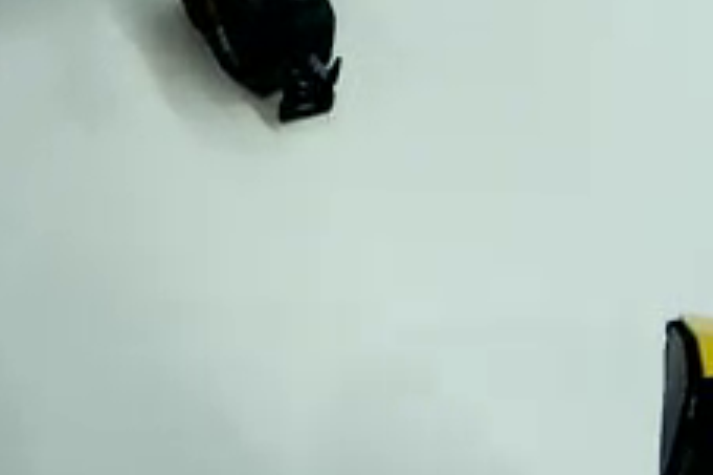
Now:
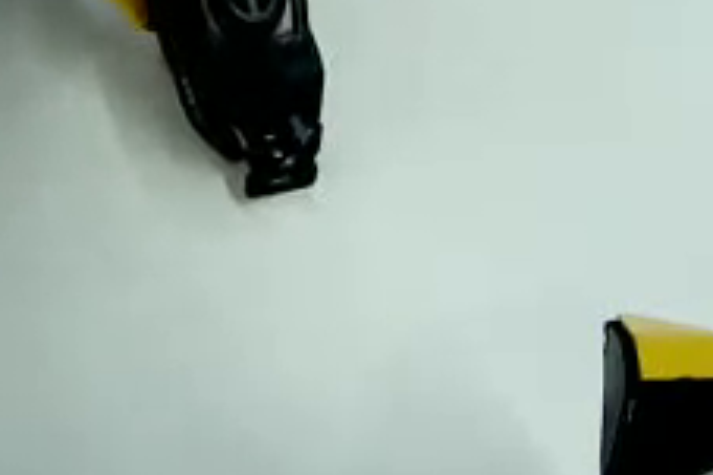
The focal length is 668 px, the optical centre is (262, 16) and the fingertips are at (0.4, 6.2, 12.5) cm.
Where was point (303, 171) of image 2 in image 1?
[323, 99]
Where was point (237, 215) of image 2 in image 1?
[272, 136]
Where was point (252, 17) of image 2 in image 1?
out of view
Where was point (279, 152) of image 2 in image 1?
[303, 83]
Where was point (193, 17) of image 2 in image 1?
out of view
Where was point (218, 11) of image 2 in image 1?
out of view
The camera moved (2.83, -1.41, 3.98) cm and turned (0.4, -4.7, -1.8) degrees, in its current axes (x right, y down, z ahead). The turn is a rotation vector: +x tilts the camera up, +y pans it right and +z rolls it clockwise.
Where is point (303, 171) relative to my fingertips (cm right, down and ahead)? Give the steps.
Same point in image 1: (323, 99)
Lens distortion: small
Without the rotation = (323, 99) rotated by (-0.4, 4.7, 1.8) degrees = (376, 107)
Parallax in x = 376 - 303 = 73 px
Pixels from centre = 376 - 262 = 114 px
Depth = (focal length · move right - pixels from centre · move ahead) / parallax = (668 · 2.83 - 114 · 3.98) / 73 = (1890.44 - 453.72) / 73 = 1436.72 / 73 = 19.7 cm
Right of the camera = (x - centre x) · depth / focal length = (303 - 262) · 19.7 / 668 = 1.2 cm
Down from the camera = (y - centre y) · depth / focal length = (171 - 16) · 19.7 / 668 = 4.6 cm
Offset = (right, down, depth) - fingertips = (1.2, 4.6, 19.7) - (0.4, 6.2, 12.5) = (0.8, -1.6, 7.2) cm
If I closed now, would that point be between the fingertips? no
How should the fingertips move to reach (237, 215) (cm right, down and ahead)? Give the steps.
Same point in image 1: (272, 136)
Lens distortion: small
Without the rotation = (272, 136) rotated by (-0.4, 4.7, 1.8) degrees = (323, 142)
Parallax in x = 323 - 237 = 86 px
Pixels from centre = 323 - 262 = 61 px
Depth = (focal length · move right - pixels from centre · move ahead) / parallax = (668 · 2.83 - 61 · 3.98) / 86 = (1890.44 - 242.78) / 86 = 1647.66 / 86 = 19.2 cm
Right of the camera ≈ -0.7 cm
Down from the camera ≈ 5.9 cm
Offset = (right, down, depth) - fingertips = (-0.7, 5.9, 19.2) - (0.4, 6.2, 12.5) = (-1.1, -0.3, 6.7) cm
If I closed now, would that point be between the fingertips? no
